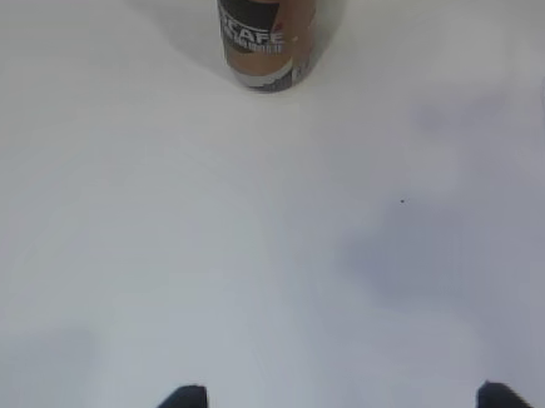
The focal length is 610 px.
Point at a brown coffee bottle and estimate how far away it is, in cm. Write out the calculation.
Pixel: (267, 20)
Endpoints: (223, 38), (312, 38)
Size in the image = 312 − 223 = 89 px
True size ≈ 5.3 cm
Depth = focal length × true size / size in the image = 610 × 5.3 / 89 = 36.3 cm
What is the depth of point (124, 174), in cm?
38.9
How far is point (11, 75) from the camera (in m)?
0.401
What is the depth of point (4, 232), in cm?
37.4
